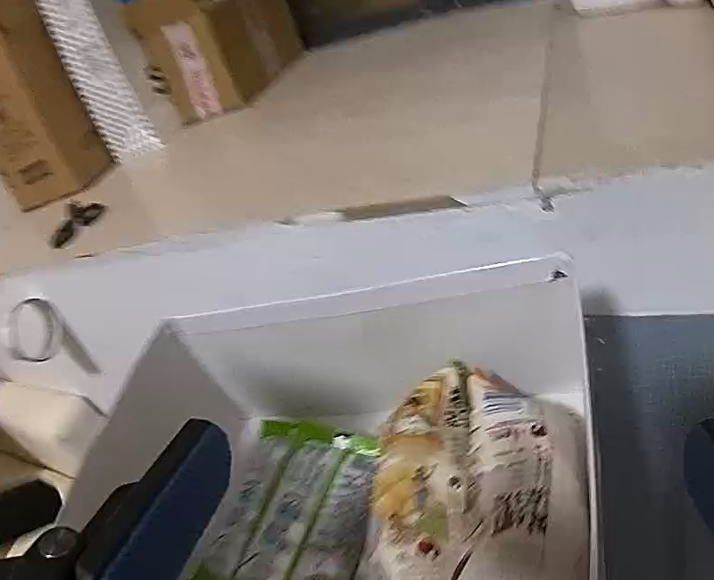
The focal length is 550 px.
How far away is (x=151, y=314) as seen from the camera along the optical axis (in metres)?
0.56

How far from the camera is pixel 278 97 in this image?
698mm

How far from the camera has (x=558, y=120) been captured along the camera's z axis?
0.37m

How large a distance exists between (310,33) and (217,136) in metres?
0.34

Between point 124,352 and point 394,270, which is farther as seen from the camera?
point 124,352

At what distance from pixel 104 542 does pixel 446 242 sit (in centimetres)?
32.0

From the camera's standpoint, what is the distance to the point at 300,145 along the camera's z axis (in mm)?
518

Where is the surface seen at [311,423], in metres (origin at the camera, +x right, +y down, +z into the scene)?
(-0.037, 0.102, 0.414)

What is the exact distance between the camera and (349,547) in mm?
300

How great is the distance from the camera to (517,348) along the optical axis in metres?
0.32

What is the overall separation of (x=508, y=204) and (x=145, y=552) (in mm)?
301

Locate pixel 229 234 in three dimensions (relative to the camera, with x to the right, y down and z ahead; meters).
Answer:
(-0.104, -0.044, 0.435)

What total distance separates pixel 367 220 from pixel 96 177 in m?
0.58

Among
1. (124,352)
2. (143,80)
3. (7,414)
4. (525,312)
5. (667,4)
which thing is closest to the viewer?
(525,312)

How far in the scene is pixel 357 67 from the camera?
0.67 meters

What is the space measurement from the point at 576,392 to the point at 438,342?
0.321ft

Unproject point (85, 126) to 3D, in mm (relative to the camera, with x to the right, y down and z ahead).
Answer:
(-424, -239, 741)

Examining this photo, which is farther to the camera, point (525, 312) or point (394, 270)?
point (394, 270)

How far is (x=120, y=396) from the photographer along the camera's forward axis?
332 mm

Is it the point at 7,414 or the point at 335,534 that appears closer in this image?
the point at 335,534

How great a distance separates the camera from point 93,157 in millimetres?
761

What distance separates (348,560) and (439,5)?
0.76 m

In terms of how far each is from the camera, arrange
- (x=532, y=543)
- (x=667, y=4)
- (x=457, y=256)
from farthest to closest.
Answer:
(x=667, y=4) > (x=457, y=256) > (x=532, y=543)
